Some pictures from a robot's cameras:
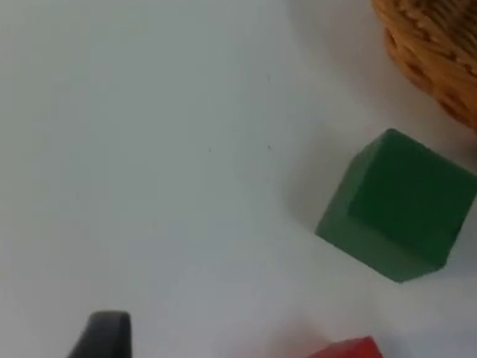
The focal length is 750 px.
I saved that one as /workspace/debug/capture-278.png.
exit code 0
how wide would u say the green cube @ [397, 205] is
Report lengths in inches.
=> 2.5 inches
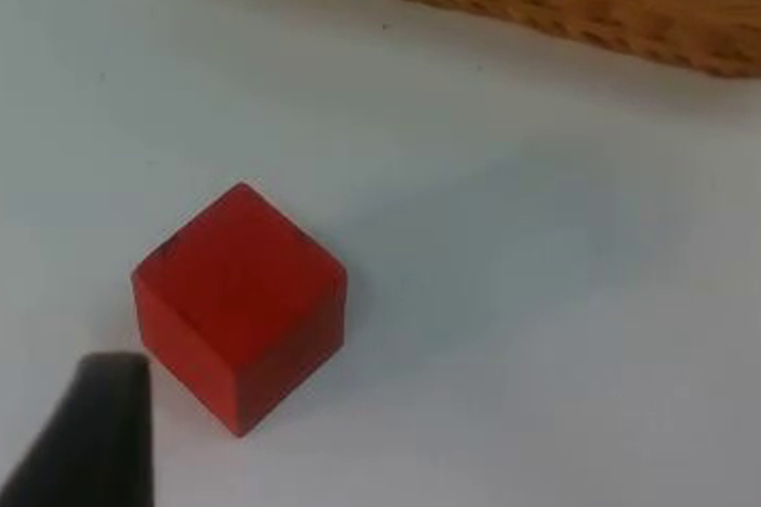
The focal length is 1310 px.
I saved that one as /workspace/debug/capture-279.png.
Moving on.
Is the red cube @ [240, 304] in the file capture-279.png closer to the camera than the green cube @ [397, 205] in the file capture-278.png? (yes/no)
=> No
